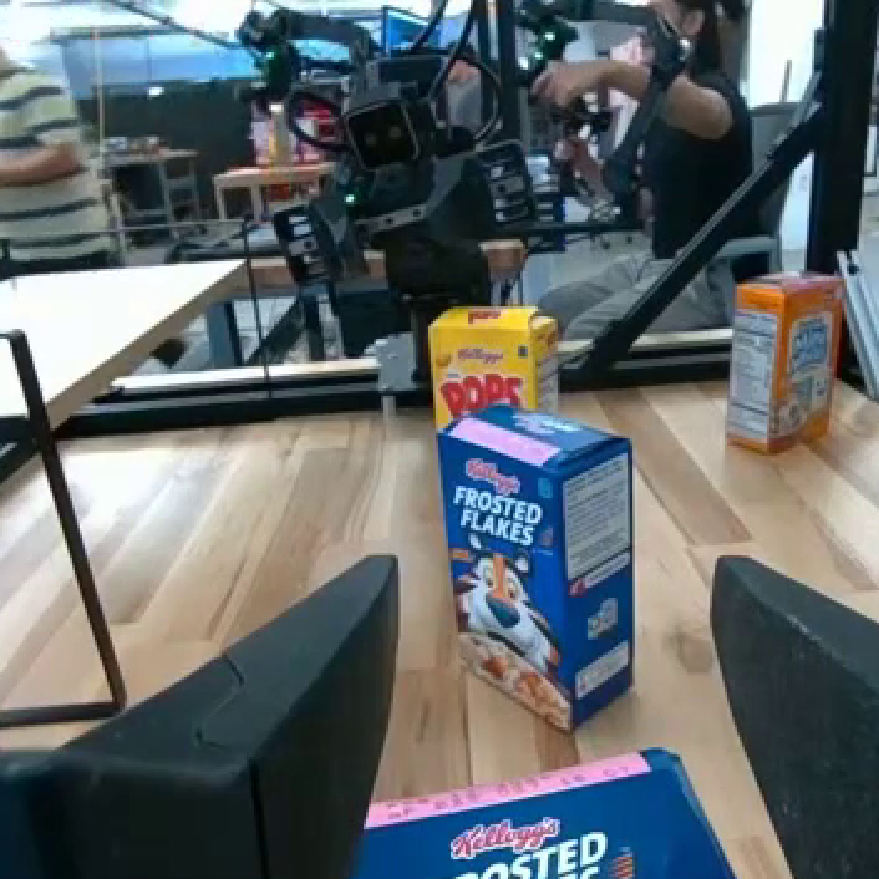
The depth of the yellow cereal box seen at <496, 344> relative to the blue box seen at <591, 830>, from the camera's perspective: farther.
In image terms, the vertical direction the yellow cereal box seen at <496, 344> must move to reach the blue box seen at <591, 830> is down.
